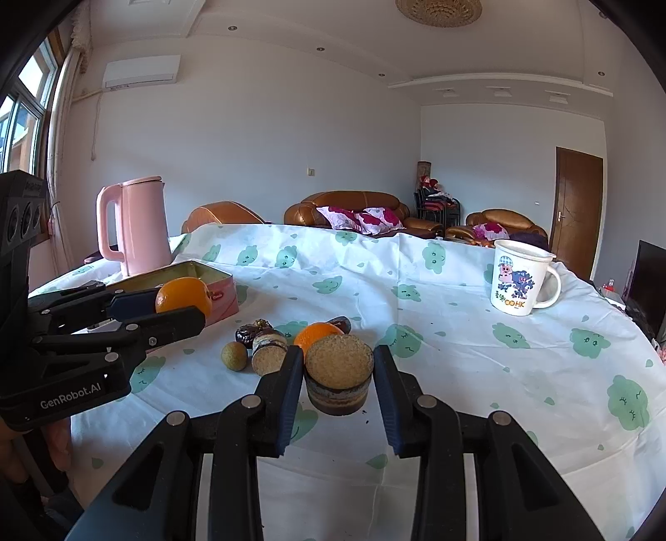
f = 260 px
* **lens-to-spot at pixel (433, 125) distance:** 3.90 m
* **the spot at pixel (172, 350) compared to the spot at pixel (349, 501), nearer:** the spot at pixel (349, 501)
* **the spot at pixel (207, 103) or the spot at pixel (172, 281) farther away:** the spot at pixel (207, 103)
